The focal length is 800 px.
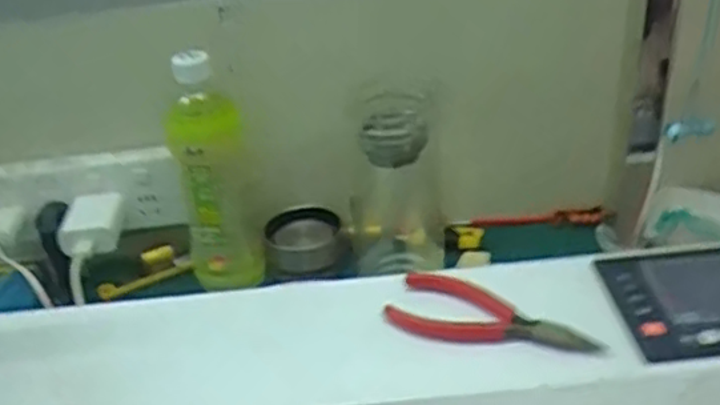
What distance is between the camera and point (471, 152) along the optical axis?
0.805 meters

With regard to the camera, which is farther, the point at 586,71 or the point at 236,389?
the point at 586,71

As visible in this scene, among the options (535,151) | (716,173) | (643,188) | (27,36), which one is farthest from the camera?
(716,173)

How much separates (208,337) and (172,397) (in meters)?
0.043

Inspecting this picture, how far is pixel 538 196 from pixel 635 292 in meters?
0.359

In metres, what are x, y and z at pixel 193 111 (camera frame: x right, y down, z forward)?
(-0.137, -0.075, 0.658)

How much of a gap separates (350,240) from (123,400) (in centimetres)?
29.6

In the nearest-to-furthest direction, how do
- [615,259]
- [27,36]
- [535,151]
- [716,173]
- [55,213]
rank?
[615,259]
[27,36]
[55,213]
[535,151]
[716,173]

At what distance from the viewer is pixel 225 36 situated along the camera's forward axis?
669 mm

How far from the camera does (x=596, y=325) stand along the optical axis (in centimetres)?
45.8

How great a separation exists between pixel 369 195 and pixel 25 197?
13.13 inches

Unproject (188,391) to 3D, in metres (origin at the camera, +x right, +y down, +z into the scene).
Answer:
(-0.109, 0.120, 0.506)

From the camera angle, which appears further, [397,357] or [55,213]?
[55,213]

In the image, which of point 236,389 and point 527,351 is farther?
point 236,389

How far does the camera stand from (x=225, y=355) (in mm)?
515

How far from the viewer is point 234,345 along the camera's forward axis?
51.8 centimetres

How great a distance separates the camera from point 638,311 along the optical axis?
46.7cm

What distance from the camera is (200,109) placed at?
0.663 m

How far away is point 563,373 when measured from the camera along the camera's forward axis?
42.6 centimetres

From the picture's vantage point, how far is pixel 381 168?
2.216 feet

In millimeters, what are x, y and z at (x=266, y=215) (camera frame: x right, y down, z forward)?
(-89, 12, 758)

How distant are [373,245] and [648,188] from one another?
0.878ft

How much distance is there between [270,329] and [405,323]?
10.2 cm
